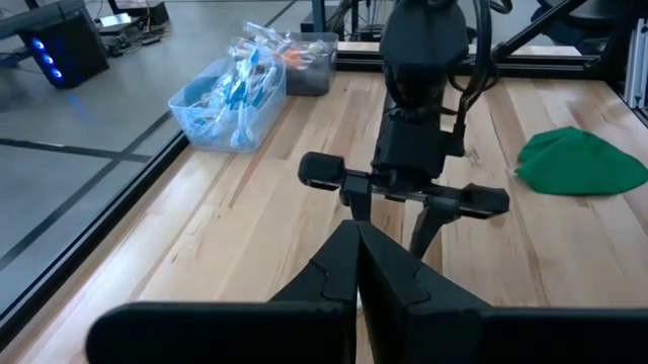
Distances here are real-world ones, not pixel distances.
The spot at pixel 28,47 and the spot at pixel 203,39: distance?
~151.3 centimeters
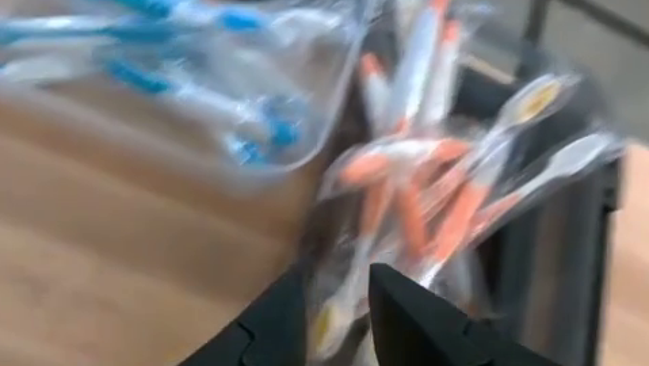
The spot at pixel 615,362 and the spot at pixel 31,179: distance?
~38.1 centimeters
